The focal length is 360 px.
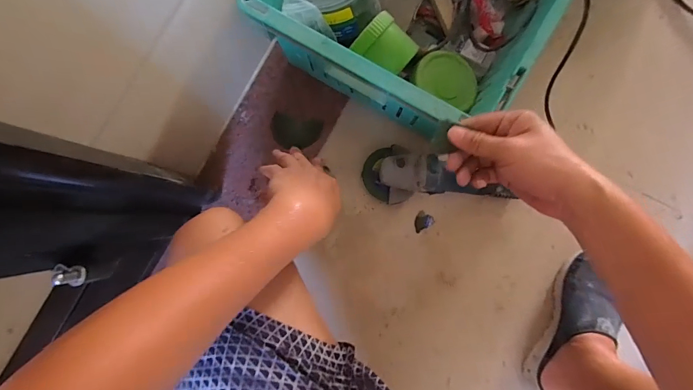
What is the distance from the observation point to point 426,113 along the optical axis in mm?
510

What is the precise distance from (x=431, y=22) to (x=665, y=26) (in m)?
0.455

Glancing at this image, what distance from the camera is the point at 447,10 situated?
26.76 inches

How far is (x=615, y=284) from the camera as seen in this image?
32.6 centimetres

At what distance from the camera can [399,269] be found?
2.394ft

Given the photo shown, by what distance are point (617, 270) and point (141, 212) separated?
590 millimetres

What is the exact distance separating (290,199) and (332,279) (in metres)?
0.366

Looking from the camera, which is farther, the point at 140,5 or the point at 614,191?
the point at 140,5

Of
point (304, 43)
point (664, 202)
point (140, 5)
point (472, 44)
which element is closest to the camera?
point (140, 5)

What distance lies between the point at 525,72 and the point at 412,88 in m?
0.154

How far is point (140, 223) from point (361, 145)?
42.6 cm

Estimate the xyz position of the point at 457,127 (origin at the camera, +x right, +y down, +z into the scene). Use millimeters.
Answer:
(117, -72, 395)

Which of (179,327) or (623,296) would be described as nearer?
(179,327)

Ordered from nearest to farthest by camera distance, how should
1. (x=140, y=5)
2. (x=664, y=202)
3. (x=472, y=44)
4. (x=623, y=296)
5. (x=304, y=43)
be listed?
1. (x=623, y=296)
2. (x=140, y=5)
3. (x=304, y=43)
4. (x=472, y=44)
5. (x=664, y=202)

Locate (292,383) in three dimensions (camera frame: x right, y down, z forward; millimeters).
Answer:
(-55, 188, 372)

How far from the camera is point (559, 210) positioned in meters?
0.358

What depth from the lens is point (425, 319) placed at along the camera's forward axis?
2.382ft

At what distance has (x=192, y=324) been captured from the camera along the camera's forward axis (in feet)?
0.956

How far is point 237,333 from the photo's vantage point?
0.376 meters

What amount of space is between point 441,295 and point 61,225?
63.6 cm

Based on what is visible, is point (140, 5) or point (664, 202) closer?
point (140, 5)

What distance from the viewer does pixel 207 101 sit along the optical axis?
0.630 m

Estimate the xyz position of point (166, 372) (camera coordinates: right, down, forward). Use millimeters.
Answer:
(-142, 139, 284)
